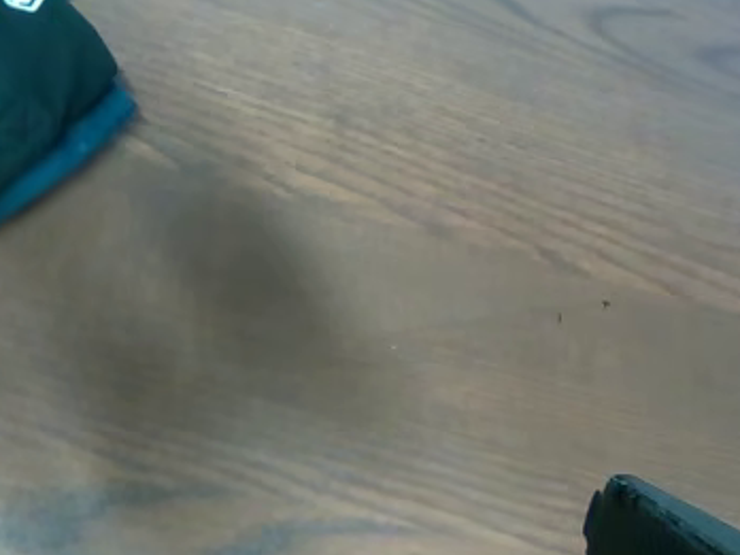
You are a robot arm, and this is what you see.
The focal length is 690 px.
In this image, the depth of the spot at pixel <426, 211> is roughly 45.8 centimeters.
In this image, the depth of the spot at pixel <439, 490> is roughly 38.4 centimeters.
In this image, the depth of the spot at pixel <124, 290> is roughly 36.9 centimeters.
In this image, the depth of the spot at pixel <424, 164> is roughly 47.3 centimeters.
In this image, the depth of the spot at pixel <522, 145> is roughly 50.9 centimeters.
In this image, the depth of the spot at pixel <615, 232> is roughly 50.3 centimeters.
